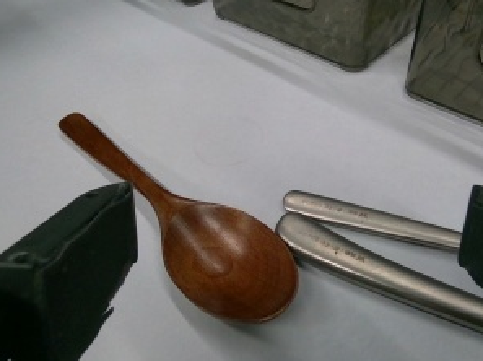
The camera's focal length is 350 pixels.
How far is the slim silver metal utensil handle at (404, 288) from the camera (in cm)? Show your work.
True span ≈ 1.3 cm
Edges: (399, 300), (412, 270)
Span in pixels = sqrt((412 - 399)^2 + (300 - 270)^2) = 33 px
Distance = focal length * true span / span in pixels = 350 * 1.3 / 33 = 13.8 cm
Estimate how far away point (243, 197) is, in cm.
17.0
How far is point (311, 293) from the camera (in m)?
0.136
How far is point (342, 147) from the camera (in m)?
0.184
